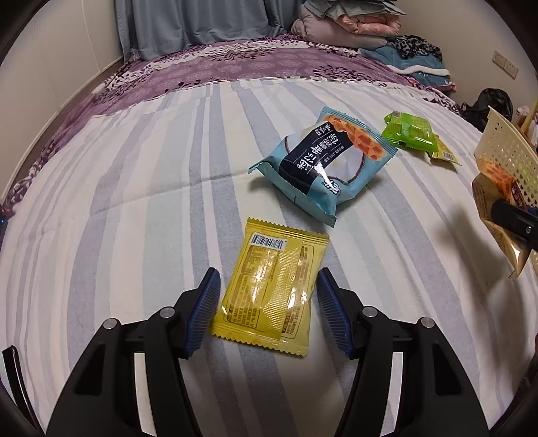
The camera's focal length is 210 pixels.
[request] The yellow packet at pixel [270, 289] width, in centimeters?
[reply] 4.9 cm
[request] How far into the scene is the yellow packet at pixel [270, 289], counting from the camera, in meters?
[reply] 0.115 m
